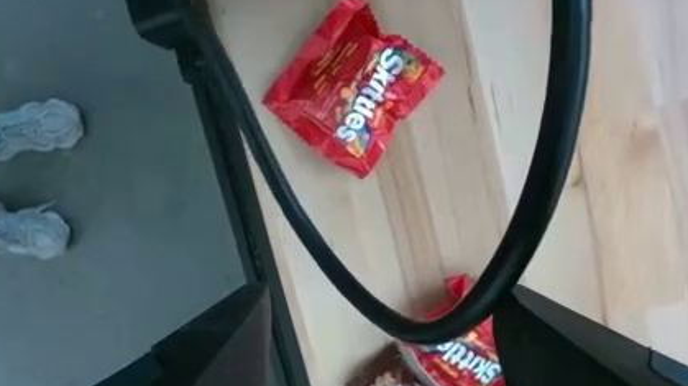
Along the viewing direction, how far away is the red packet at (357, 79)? ~28.7cm.
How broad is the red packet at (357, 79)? ~6.7cm.
